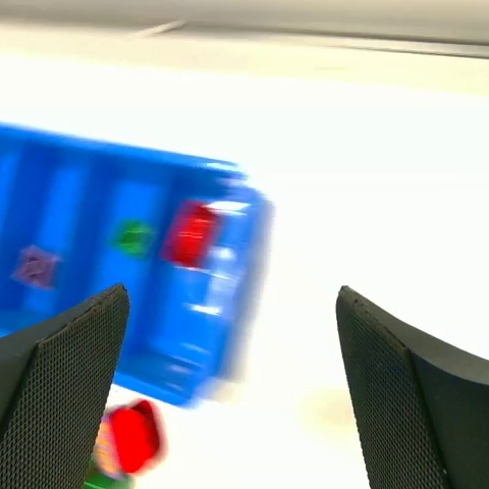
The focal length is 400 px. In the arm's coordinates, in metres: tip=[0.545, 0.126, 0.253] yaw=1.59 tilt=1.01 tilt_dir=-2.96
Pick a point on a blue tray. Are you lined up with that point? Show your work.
Blue tray: pixel (34, 214)
Where the gripper would land if lowered vertically: (304, 293)
Offset right in the picture ~ -0.301 m
Offset up in the picture ~ 0.087 m
Picture right, in the arm's axes = (cos(yaw), sin(yaw)) = (cos(1.59), sin(1.59)) = (-0.019, 1.000)
Picture up, in the arm's axes = (-sin(yaw), cos(yaw)) = (-1.000, -0.019)
Move = offset right * picture right + offset up * picture up = -0.301 * (-0.019, 1.000) + 0.087 * (-1.000, -0.019) = (-0.081, -0.303) m
Target = tip + move = (0.545, 0.126) + (-0.081, -0.303) = (0.464, -0.177) m
Length of the move = sqrt((-0.081)**2 + (-0.303)**2) = 0.314 m
Lined up (within 0.02 m)? 0.314 >= 0.02, so no
